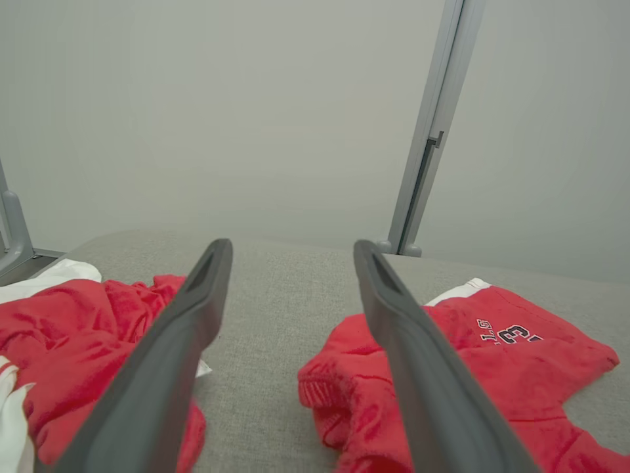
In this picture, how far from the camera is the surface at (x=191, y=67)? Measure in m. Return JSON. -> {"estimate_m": 0.642}
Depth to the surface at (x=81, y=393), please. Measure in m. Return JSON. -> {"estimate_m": 0.177}
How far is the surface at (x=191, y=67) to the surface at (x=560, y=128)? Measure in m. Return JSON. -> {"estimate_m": 0.765}
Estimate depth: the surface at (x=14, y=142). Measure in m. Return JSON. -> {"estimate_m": 0.748}
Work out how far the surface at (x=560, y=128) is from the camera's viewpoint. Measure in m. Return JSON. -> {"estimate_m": 0.652}
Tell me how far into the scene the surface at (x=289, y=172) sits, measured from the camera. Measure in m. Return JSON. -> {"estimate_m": 0.733}
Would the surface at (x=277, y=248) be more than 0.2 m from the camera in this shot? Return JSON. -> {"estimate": true}
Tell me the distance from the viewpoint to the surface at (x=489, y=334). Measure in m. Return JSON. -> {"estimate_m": 0.311}
